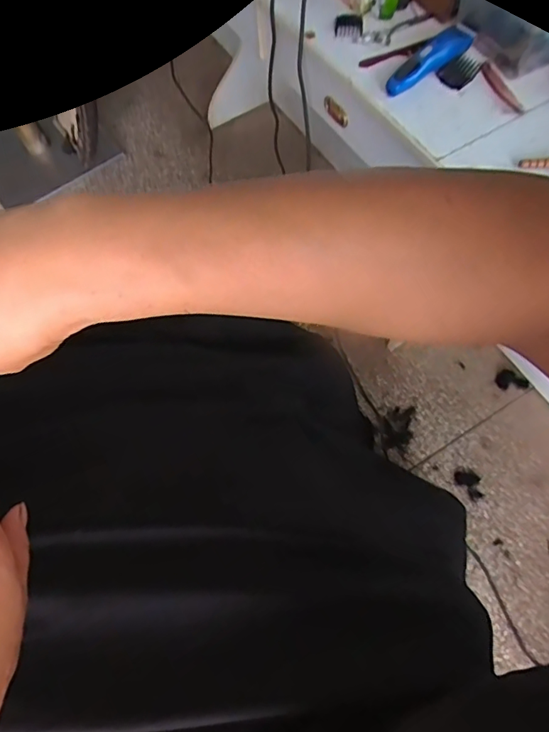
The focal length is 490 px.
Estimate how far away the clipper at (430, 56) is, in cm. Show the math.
Opposite edges: (386, 90), (471, 33)
Physical size ≈ 16.4 cm
Size in the image = √((471 − 386)² + (90 − 33)²) = 102 px
Distance = focal length × physical size / size in the image = 490 × 16.4 / 102 = 78.8 cm
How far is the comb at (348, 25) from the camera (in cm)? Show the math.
Opposite edges: (334, 27), (363, 27)
Physical size ≈ 5.1 cm
Size in the image = 363 − 334 = 29 px
Distance = focal length × physical size / size in the image = 490 × 5.1 / 29 = 86.2 cm
